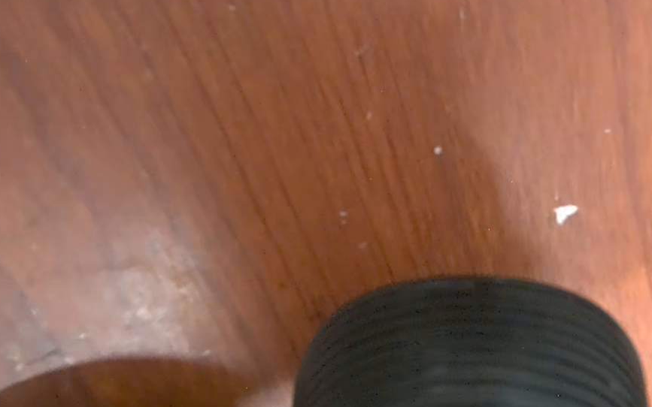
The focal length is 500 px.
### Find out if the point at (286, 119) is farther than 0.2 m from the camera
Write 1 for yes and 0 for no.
0

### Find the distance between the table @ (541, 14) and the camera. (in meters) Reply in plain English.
From where the picture was taken, the table @ (541, 14) is about 0.091 m away.

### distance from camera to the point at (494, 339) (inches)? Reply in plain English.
The point at (494, 339) is at a depth of 2.8 in.

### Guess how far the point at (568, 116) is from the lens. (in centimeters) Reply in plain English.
The point at (568, 116) appears at a camera distance of 9.9 cm.

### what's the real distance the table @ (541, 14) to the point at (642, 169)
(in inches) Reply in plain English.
The actual distance between the table @ (541, 14) and the point at (642, 169) is close to 1.7 in.

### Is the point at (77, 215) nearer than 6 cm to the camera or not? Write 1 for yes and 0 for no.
0

